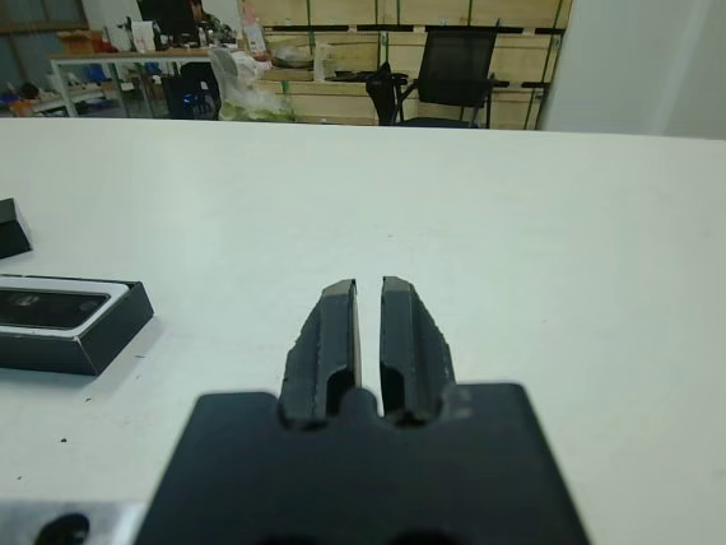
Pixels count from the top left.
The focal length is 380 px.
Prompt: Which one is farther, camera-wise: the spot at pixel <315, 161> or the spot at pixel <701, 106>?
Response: the spot at pixel <701, 106>

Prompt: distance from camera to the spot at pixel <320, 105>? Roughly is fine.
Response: roughly 9 ft

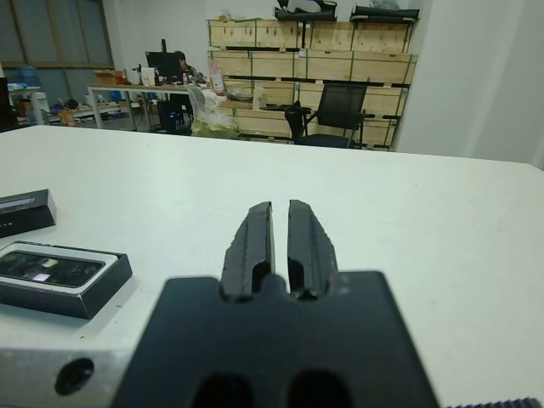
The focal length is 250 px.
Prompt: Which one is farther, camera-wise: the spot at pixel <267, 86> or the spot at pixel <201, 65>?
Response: the spot at pixel <201, 65>

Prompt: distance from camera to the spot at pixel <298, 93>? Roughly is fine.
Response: roughly 9 ft

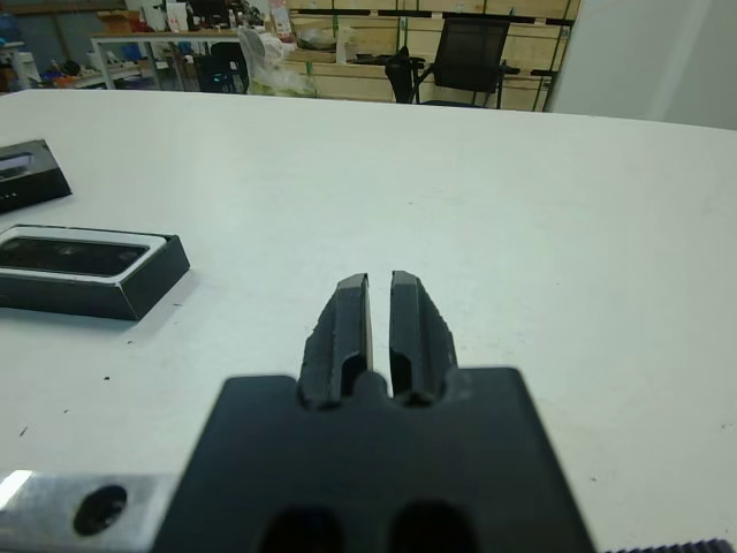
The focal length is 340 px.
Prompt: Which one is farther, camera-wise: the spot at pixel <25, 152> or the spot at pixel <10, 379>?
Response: the spot at pixel <25, 152>

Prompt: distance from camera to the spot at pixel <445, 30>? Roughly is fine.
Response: roughly 7 ft

